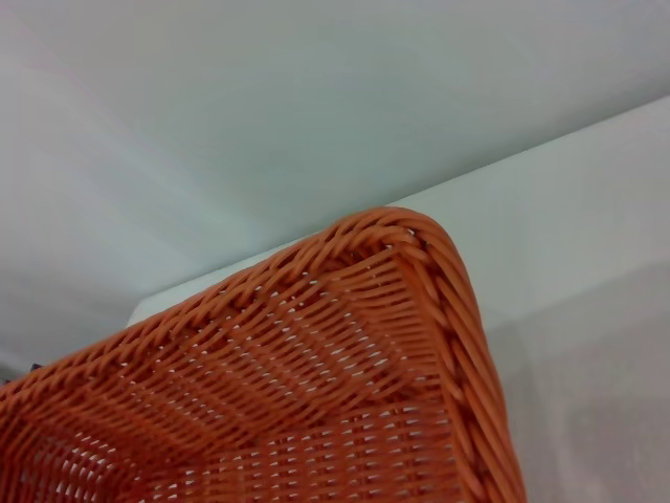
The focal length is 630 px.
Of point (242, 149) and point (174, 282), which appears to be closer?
point (242, 149)

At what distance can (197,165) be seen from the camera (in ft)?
1.934

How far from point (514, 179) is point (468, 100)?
68mm

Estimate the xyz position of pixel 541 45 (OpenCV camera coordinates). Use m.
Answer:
(0.130, -0.135, 0.415)

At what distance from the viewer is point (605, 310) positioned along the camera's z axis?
358 mm

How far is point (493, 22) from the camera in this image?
16.02 inches

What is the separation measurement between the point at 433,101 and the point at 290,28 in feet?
0.383

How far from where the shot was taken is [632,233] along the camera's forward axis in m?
0.373

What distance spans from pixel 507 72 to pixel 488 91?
0.022 metres

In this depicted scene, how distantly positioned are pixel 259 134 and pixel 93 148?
16.8 centimetres

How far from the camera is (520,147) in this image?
0.497 metres

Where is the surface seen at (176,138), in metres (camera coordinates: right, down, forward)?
(-0.146, -0.101, 0.561)

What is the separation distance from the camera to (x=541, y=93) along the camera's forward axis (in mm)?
450

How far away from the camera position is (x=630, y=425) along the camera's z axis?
314mm

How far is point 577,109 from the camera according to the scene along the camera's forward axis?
456 mm

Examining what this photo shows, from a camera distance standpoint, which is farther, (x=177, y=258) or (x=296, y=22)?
(x=177, y=258)

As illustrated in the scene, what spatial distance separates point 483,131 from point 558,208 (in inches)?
3.87

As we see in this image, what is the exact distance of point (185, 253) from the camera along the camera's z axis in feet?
2.422

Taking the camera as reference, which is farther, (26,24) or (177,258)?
(177,258)

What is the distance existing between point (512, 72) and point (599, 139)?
0.075 m

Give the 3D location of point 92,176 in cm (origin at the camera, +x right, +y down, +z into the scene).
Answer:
(-24.6, -7.5, 63.1)
